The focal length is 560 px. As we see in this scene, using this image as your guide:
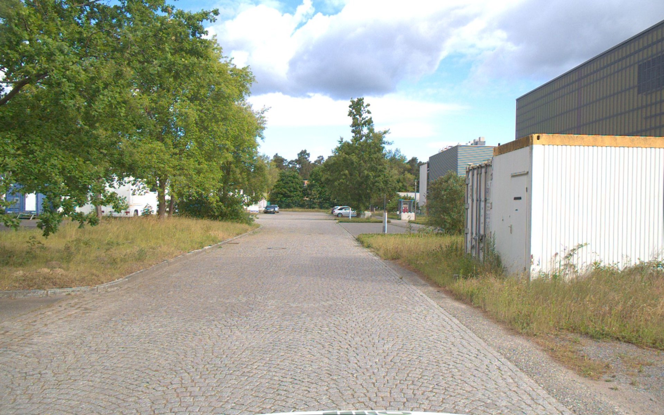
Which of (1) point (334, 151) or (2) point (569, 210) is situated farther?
(1) point (334, 151)

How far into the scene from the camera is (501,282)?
361 inches

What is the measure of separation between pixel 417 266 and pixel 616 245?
16.1 ft

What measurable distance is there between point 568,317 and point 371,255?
1008 cm

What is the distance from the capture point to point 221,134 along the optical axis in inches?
1119

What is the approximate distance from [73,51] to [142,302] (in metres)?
4.33

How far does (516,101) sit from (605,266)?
132 ft

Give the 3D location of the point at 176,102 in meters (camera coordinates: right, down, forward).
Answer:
(-7.61, -4.57, 26.39)

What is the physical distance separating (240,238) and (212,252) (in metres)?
7.48

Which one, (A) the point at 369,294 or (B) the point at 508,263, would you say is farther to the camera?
(B) the point at 508,263

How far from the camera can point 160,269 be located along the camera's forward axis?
1365cm

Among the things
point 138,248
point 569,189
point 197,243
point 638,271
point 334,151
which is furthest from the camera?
point 334,151

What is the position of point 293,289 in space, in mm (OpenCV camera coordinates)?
(-800, 1477, 10142)

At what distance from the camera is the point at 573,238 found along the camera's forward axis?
33.7 ft

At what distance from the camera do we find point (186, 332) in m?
6.88

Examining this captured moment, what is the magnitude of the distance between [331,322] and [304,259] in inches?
326

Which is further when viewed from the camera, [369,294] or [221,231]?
[221,231]

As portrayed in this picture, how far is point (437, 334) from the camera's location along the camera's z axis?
6.70 m

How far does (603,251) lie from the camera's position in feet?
33.7

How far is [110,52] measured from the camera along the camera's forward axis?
1011 centimetres

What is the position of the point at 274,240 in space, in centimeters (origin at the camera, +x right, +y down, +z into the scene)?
(-282, 155, 2497)

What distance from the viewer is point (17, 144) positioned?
9.41 metres

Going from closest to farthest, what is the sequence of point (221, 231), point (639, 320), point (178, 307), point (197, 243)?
point (639, 320)
point (178, 307)
point (197, 243)
point (221, 231)
